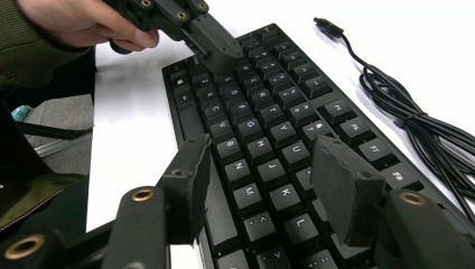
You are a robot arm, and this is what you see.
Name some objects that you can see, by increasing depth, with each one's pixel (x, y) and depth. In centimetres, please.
- black coiled cable: [445, 148]; 14.9 cm
- black keyboard: [262, 119]; 17.8 cm

